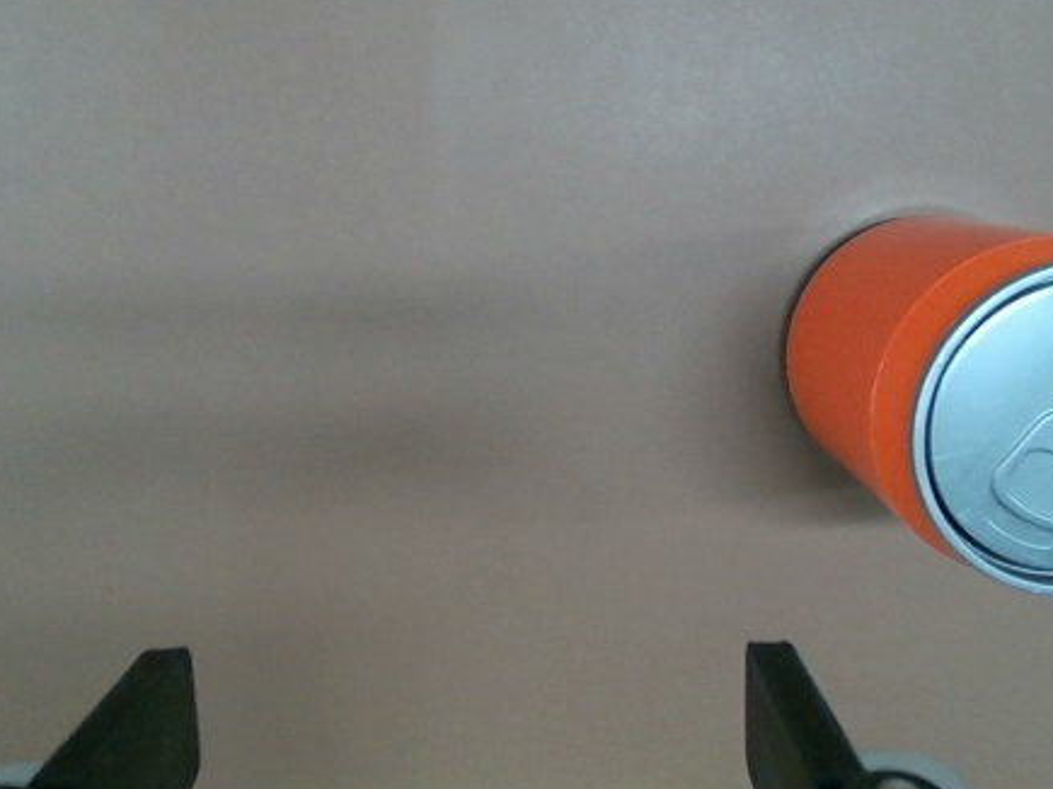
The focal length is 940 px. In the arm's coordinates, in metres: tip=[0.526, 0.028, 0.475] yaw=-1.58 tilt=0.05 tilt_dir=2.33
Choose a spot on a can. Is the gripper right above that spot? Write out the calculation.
Can: at (1037, 393)
Spot straight below the gripper: (534, 301)
Error right in the picture ~ 0.240 m
Error up in the picture ~ -0.019 m
Picture right, in the arm's axes = (cos(yaw), sin(yaw)) = (cos(-1.58), sin(-1.58)) = (-0.009, -1.000)
Picture up, in the arm's axes = (-sin(yaw), cos(yaw)) = (1.000, -0.009)
Move = error right * picture right + error up * picture up = 0.240 * (-0.009, -1.000) + (-0.019) * (1.000, -0.009) = (-0.021, -0.240) m
Goal = tip + move = (0.526, 0.028) + (-0.021, -0.240) = (0.505, -0.212) m
Length of the move = sqrt((-0.021)**2 + (-0.240)**2) = 0.241 m
Lined up (within 0.02 m)? 0.241 >= 0.02, so no
